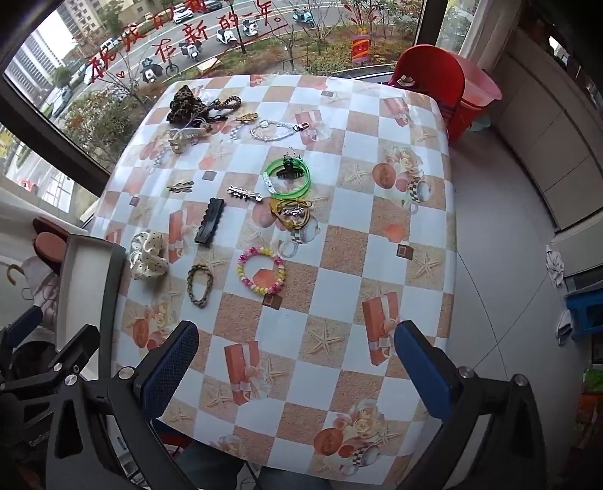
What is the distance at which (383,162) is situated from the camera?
0.36 meters

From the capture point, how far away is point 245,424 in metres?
0.27

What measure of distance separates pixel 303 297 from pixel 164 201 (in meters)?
0.31

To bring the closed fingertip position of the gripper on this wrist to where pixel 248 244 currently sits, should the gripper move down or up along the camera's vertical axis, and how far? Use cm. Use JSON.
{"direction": "up", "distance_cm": 5.6}

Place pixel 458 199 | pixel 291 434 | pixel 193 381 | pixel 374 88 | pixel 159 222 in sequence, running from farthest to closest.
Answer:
pixel 458 199 > pixel 374 88 > pixel 159 222 > pixel 193 381 > pixel 291 434

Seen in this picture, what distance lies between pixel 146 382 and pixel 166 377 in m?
0.01

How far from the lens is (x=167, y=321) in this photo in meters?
0.32

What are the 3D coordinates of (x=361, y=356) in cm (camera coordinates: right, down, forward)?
(9.1, 13.6, 28.9)

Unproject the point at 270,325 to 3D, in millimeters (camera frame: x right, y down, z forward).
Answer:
(-35, 94, 311)

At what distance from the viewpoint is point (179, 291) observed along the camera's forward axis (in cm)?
33.3

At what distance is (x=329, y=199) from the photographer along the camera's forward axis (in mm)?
349

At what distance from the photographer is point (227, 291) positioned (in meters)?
0.33

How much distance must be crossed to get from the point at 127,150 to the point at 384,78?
1.37m

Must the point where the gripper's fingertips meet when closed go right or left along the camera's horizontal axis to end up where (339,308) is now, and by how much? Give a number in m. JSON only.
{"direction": "right", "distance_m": 0.059}

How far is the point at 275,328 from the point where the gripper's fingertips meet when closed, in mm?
193

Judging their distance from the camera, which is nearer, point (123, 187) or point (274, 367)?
point (274, 367)

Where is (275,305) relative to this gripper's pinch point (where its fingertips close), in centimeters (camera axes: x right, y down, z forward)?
(-2.9, 3.1, 18.8)

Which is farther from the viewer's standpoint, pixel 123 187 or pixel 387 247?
pixel 123 187

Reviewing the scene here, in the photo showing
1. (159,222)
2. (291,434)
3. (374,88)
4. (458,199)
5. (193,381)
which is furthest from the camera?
(458,199)

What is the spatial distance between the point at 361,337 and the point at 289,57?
81.71 inches

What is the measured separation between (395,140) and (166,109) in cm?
55.8

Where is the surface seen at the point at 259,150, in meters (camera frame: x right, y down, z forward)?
(-0.065, -0.192, 0.384)

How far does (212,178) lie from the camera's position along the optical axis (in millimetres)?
378

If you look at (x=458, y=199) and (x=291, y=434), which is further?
(x=458, y=199)

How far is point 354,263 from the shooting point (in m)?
0.32

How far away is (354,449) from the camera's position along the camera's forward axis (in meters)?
0.25

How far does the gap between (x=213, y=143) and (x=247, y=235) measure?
0.719 ft
